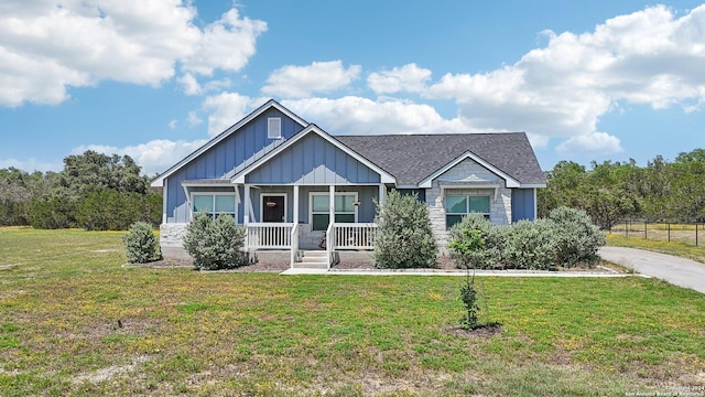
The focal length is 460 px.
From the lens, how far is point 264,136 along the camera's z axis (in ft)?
62.1

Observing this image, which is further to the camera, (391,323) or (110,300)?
(110,300)

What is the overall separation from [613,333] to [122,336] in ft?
25.0

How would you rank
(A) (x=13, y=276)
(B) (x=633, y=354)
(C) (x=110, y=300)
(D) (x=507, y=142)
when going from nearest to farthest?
(B) (x=633, y=354), (C) (x=110, y=300), (A) (x=13, y=276), (D) (x=507, y=142)

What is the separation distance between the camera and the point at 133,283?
12.2 meters

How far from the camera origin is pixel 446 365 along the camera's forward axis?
231 inches

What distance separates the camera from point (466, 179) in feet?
56.4

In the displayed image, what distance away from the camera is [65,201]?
49.0 meters

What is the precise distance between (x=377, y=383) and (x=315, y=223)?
13.3 metres

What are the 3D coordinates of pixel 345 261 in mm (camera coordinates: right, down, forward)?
(-258, 2280, 16594)

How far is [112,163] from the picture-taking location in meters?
59.8

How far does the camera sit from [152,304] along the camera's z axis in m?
9.52

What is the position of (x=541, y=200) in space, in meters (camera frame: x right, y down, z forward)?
(13.90, 0.12, 33.91)

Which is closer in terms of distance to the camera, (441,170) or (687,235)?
(441,170)

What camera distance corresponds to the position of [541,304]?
9227mm

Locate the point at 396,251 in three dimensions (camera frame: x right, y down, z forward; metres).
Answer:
(1.39, 1.70, 14.70)

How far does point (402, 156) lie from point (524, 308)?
12.8 meters

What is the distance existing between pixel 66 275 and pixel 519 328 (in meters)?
13.1

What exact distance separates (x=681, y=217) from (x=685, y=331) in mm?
44498

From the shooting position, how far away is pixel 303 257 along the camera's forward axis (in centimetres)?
1641

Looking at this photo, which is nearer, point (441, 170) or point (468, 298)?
point (468, 298)

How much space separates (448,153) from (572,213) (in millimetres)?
6338

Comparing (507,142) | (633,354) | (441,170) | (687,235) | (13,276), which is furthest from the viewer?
(687,235)
